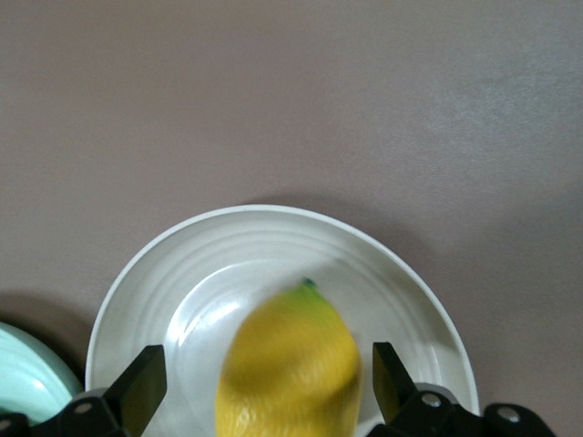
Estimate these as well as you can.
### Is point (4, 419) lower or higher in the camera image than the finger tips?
In the camera image, point (4, 419) appears lower than the finger tips.

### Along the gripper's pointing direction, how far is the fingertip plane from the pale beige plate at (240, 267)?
About 1.0 inches, forward only.

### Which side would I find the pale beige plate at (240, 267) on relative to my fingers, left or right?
From what I can see, left.

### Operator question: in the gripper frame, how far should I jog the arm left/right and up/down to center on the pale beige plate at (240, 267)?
The gripper should go 0.7 inches to the left and 1.3 inches up.

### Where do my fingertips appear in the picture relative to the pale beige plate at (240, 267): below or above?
The fingertips appear below the pale beige plate at (240, 267) in the picture.

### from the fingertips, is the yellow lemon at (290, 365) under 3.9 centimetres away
yes

